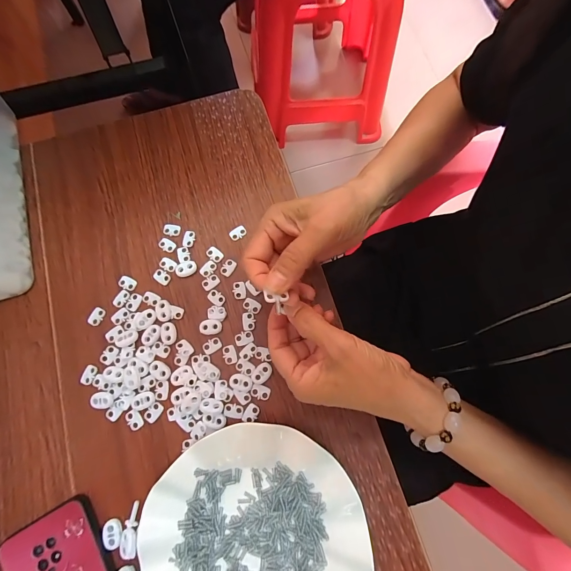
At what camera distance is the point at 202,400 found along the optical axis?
0.298 m

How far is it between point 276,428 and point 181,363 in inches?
4.49

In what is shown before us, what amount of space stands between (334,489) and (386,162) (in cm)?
28.9

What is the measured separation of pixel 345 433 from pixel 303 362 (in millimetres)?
94

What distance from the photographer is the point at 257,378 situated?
1.001 ft

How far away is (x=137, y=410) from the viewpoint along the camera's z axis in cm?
29.9

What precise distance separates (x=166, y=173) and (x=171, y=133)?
0.176 ft

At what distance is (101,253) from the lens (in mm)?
342

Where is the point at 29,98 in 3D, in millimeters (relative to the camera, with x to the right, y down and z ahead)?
(-359, -262, 432)

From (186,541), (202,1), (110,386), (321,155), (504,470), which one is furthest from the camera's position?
(321,155)

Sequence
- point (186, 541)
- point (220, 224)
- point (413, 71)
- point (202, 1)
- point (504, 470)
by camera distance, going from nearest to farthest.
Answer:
1. point (504, 470)
2. point (186, 541)
3. point (220, 224)
4. point (202, 1)
5. point (413, 71)

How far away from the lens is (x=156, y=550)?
0.847 feet

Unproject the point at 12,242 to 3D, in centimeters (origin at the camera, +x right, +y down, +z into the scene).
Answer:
(-29.3, -4.6, 33.0)

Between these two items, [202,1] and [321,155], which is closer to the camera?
[202,1]

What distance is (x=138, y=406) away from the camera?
299mm

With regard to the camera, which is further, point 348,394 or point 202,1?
point 202,1

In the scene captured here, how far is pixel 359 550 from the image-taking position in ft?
0.827

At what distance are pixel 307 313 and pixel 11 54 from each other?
154.1 cm

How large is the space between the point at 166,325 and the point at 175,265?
65 mm

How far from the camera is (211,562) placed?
0.263 meters

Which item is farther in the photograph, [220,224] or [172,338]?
[220,224]

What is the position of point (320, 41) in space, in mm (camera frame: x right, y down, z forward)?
(121, -847, 1070)

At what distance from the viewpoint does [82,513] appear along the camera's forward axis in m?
0.273
